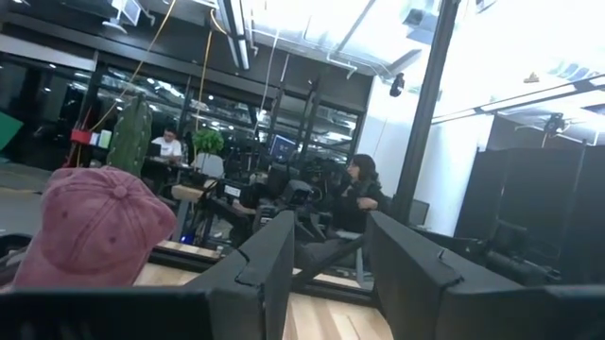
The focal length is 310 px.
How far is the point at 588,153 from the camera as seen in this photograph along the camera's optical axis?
1.935 m

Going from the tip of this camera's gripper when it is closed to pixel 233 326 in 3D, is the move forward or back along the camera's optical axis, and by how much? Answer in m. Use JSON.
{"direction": "back", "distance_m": 0.066}

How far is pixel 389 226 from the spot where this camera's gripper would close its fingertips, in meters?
0.024

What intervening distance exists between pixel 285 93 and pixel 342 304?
4489 mm

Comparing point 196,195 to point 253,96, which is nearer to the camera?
point 196,195

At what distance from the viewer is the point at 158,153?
428.1cm

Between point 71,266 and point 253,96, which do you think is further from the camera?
point 253,96

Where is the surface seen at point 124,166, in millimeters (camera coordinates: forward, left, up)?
(611, 362, 13)

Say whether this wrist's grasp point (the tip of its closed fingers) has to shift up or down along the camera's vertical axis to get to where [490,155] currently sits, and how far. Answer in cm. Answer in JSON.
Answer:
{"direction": "up", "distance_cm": 18.8}

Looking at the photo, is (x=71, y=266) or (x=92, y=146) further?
(x=92, y=146)

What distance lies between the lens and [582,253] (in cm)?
185.0

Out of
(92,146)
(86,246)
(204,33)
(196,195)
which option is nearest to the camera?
(86,246)

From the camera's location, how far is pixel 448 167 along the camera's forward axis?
4102 millimetres

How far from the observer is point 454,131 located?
4.127 meters

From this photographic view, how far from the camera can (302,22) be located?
3.961 metres

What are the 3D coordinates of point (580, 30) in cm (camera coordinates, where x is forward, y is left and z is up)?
(256.6, -233.4, 120.5)

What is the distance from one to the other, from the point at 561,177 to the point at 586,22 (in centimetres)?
146.0

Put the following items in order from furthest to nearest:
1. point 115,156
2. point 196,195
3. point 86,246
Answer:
point 196,195 → point 115,156 → point 86,246

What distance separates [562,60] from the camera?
9.323ft

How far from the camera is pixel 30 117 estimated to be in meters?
4.285

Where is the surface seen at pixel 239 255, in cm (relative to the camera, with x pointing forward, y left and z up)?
(7.0, 1.5, -1.9)

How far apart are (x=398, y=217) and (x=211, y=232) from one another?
2.646m

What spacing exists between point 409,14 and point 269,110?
2.636 metres

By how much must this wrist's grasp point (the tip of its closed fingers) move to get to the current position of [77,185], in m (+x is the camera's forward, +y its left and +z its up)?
(0.305, 0.322, 0.002)

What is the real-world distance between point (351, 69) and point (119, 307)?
528.5 cm

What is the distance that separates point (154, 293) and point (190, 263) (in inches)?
30.16

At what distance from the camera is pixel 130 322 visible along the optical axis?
0.119ft
